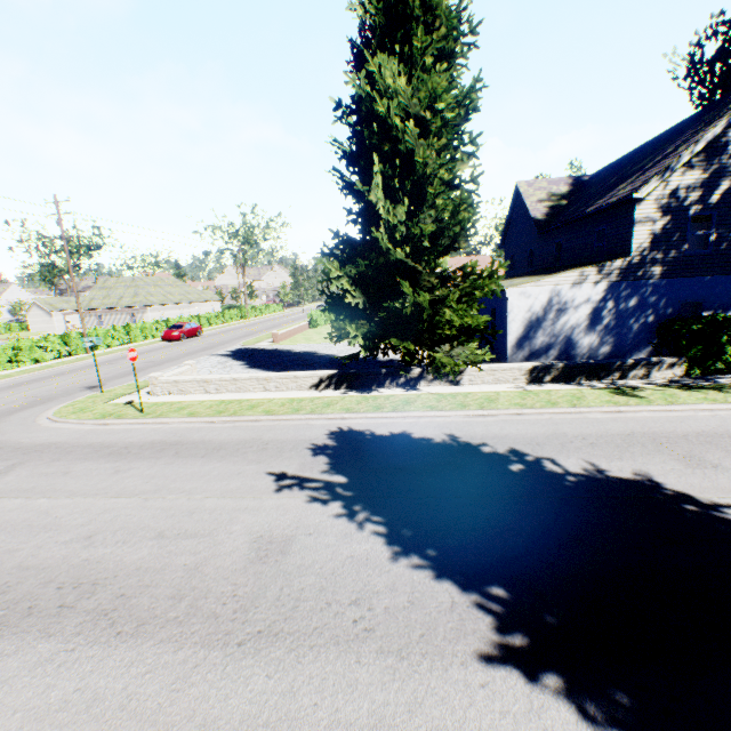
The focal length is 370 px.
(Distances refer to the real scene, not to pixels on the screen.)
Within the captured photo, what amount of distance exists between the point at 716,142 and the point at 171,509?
2217cm

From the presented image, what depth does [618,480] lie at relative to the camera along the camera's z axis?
7.02 metres

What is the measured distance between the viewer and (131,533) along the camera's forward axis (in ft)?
20.7

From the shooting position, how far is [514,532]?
575cm

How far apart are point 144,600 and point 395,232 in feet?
36.7

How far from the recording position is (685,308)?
81.6 feet

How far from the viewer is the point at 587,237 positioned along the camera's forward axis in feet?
62.3

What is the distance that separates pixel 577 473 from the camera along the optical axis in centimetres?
735

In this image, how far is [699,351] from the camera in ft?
41.9

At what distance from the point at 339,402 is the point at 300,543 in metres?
6.97

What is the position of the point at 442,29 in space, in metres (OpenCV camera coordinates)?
(2.39, -10.43, 11.33)

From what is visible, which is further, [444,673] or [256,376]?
[256,376]

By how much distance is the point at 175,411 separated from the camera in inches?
503

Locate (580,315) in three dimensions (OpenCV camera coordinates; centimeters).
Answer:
(954, -220, 1619)

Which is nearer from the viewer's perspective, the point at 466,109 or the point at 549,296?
the point at 466,109

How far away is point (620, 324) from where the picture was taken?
52.8 ft

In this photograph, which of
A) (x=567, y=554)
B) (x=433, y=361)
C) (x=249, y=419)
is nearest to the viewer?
(x=567, y=554)

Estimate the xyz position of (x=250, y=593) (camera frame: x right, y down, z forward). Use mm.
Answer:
(-1541, 3059, 4906)

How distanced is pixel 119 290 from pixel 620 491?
208ft

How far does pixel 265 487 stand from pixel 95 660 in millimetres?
3681

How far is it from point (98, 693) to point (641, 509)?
777 cm

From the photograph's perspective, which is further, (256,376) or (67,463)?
(256,376)

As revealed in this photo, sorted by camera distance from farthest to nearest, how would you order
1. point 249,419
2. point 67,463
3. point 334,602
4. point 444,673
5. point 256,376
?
point 256,376, point 249,419, point 67,463, point 334,602, point 444,673
